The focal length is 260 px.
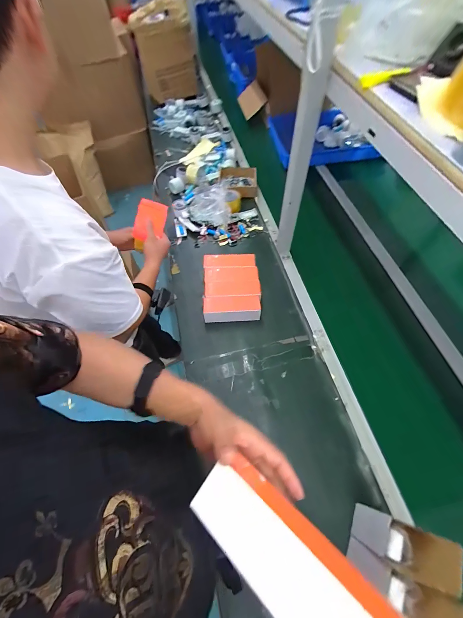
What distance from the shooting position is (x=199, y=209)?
106.8cm

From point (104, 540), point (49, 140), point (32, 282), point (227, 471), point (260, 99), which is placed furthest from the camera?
point (49, 140)

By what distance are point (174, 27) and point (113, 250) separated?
1.519 metres

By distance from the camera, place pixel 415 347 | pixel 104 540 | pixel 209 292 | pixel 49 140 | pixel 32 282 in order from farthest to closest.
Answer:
1. pixel 49 140
2. pixel 415 347
3. pixel 209 292
4. pixel 32 282
5. pixel 104 540

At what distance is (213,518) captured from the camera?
0.281 m

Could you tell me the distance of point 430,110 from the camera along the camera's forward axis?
0.388 metres

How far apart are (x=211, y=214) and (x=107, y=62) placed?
5.127 feet

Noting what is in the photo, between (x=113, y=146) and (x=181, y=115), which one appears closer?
(x=181, y=115)

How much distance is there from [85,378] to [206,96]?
1.719 m

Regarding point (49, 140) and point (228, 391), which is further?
point (49, 140)

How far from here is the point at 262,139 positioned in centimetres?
130.8

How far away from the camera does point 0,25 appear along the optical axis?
311 millimetres

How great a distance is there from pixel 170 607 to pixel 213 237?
97.1 centimetres

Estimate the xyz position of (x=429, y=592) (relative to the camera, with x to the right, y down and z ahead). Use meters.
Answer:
(0.291, 0.416, 0.383)

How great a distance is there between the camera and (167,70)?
1.374 m

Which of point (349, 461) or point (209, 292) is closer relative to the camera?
point (349, 461)

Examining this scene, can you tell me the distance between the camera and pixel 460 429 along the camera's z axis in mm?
928

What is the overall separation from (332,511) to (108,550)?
569mm

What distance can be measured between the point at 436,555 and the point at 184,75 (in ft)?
7.041

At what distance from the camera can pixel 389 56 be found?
479 mm

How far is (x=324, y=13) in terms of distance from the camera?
1.387ft

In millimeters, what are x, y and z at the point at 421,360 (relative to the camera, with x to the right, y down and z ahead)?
(742, 199, 1018)

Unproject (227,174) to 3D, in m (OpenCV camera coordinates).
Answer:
(-0.016, -0.596, 1.158)
